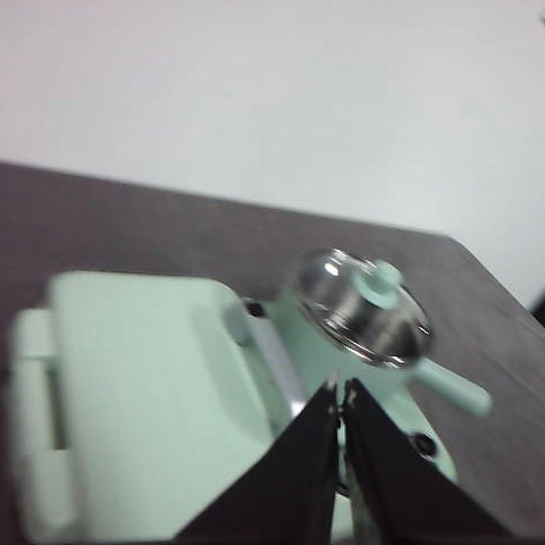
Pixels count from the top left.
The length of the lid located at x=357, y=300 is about 0.151 m.
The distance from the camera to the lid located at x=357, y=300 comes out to 0.488 m.
